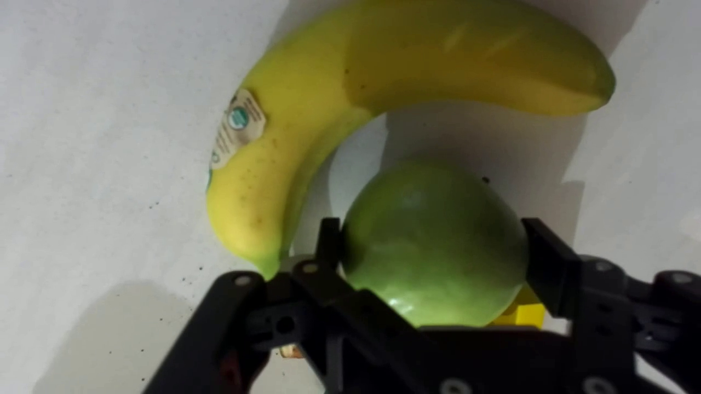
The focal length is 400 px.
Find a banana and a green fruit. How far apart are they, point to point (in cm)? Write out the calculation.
Banana: at (328, 71), depth ≈ 13.7 cm
Green fruit: at (433, 257), depth ≈ 13.8 cm
Offset across the image ≈ 7.3 cm
Depth offset = 13.8 - 13.7 = 0.1 cm
Straight-line distance = √(offset across the image² + depth offset²) = √(7.3² + 0.1²) = 7.3 cm
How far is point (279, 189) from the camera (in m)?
0.151
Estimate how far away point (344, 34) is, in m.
0.137
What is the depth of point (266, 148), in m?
0.142
